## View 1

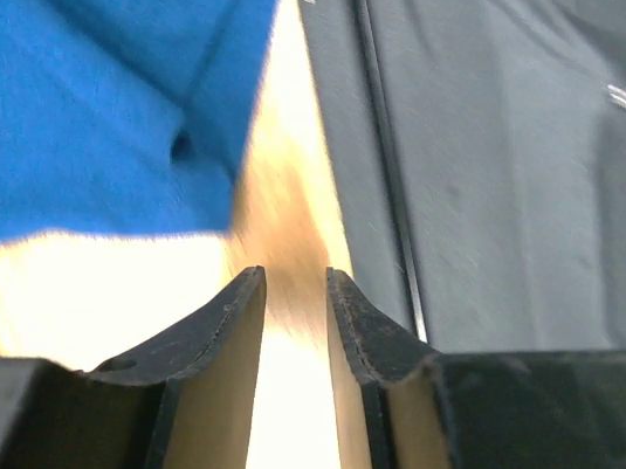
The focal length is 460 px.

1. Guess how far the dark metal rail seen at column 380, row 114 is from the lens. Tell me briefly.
Around 15.2 cm.
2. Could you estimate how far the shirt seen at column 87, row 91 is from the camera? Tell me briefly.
Depth: 14.5 cm.
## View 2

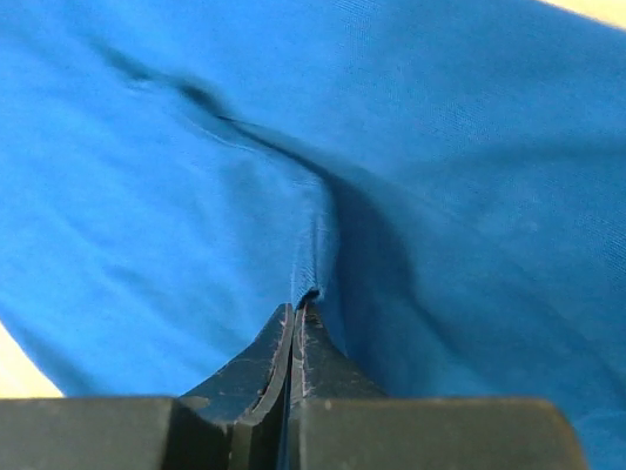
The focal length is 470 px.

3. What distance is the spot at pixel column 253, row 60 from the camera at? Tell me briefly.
Its depth is about 17.6 cm.
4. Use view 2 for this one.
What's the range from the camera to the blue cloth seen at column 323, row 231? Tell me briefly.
Its depth is about 16.8 cm.
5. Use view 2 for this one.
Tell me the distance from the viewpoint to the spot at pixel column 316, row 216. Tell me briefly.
Its depth is about 17.1 cm.
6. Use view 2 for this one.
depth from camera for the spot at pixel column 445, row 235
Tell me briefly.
15.7 cm or so.
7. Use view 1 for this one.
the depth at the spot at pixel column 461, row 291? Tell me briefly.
About 16.7 cm from the camera.
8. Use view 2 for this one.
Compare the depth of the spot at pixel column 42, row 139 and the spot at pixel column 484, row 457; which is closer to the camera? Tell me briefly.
the spot at pixel column 484, row 457
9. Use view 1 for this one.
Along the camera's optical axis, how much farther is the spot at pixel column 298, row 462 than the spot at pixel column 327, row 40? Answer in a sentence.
The spot at pixel column 298, row 462 is farther by 3.5 cm.
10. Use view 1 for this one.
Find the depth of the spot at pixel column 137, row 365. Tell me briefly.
I'd say 7.3 cm.
